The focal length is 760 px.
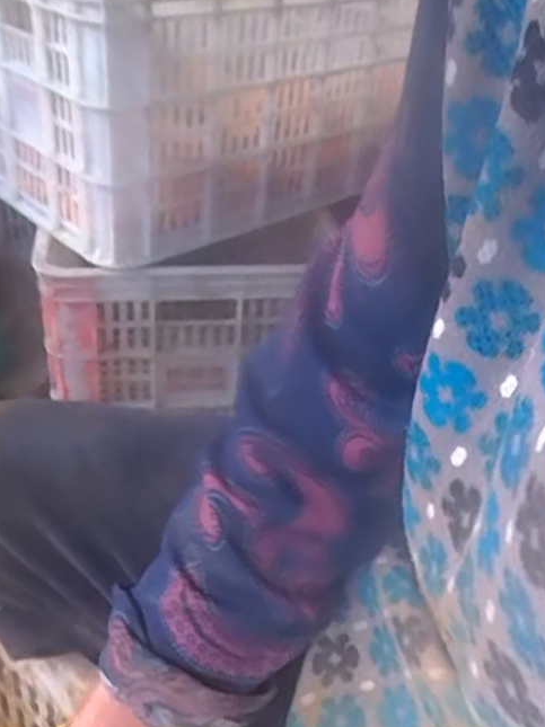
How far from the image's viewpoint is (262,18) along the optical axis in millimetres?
768

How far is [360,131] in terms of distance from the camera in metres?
0.949

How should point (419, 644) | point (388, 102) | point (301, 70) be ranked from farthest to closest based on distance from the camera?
point (388, 102) > point (301, 70) > point (419, 644)

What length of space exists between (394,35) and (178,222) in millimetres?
364

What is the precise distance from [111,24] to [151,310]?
31.2 centimetres

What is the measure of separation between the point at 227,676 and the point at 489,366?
201 millimetres

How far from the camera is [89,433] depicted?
42.3 centimetres

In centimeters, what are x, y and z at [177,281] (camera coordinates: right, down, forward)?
(-10.5, -9.2, 83.8)

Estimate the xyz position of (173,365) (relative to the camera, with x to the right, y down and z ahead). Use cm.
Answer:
(-12.0, 0.2, 92.0)

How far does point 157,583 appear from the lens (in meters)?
0.351

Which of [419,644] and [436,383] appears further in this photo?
[419,644]

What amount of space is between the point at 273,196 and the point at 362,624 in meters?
0.646

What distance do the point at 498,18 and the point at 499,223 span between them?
54 mm

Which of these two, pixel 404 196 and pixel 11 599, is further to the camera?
pixel 11 599

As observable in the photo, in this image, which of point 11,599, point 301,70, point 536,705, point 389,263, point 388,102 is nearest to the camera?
point 536,705

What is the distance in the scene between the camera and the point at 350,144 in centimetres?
95.5

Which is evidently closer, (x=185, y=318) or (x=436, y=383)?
(x=436, y=383)

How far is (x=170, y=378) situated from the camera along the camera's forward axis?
931 millimetres

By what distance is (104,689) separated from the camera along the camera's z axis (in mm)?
336

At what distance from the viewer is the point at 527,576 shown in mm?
171

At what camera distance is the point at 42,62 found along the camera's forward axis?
74.8 cm

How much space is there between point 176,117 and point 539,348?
0.655 metres

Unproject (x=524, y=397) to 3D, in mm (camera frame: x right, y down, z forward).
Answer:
(59, 8, 182)
